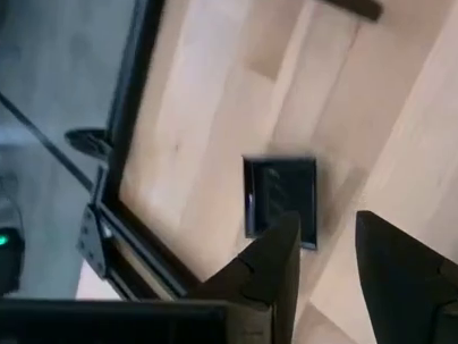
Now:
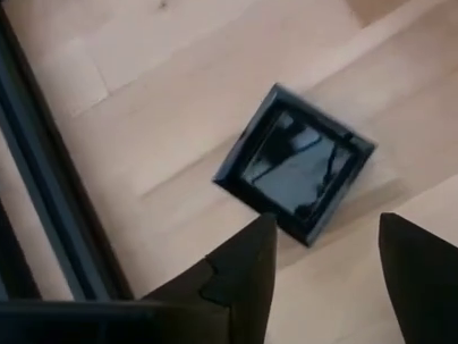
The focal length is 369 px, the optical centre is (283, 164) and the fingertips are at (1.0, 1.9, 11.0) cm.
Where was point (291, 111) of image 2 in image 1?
[268, 165]
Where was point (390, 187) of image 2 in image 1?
[352, 175]
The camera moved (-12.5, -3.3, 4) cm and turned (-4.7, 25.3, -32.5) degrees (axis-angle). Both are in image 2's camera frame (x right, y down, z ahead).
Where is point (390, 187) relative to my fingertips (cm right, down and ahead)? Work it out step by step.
In image 1: (352, 175)
Lens distortion: small
Corrected for the turn = (352, 175) rotated by (4.7, -25.3, 32.5) degrees = (186, 135)
Parallax in x = 186 - 390 = -204 px
Pixels from centre = 186 - 283 = -97 px
Depth = (focal length · move right - pixels from centre · move ahead) / parallax = (369 · (-12.5) - (-97) · 4) / (-204) = (-4612.5 - (-388)) / (-204) = -4224.5 / (-204) = 20.7 cm
Right of the camera = (x - centre x) · depth / focal length = (390 - 283) · 20.7 / 369 = 6.0 cm
Down from the camera = (y - centre y) · depth / focal length = (187 - 164) · 20.7 / 369 = 1.3 cm
From the fingertips = (right, down, depth) - fingertips = (6.0, 1.3, 20.7) - (1.0, 1.9, 11.0) = (5.0, -0.6, 9.7) cm
Between the fingers? no
